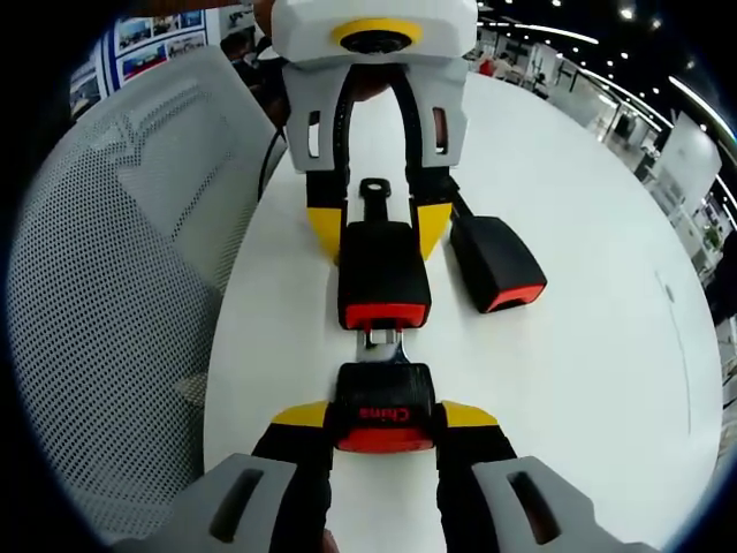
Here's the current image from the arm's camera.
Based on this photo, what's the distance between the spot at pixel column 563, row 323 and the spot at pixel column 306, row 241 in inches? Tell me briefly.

Roughly 8.8 inches.

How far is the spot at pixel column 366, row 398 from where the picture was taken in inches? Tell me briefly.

4.3 inches or so.

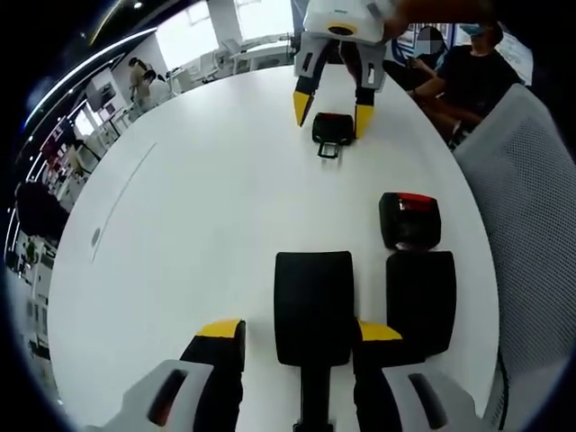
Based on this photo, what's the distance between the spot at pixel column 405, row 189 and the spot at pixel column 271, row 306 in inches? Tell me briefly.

Roughly 6.7 inches.

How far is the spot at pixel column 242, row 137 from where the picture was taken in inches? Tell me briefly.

9.6 inches or so.

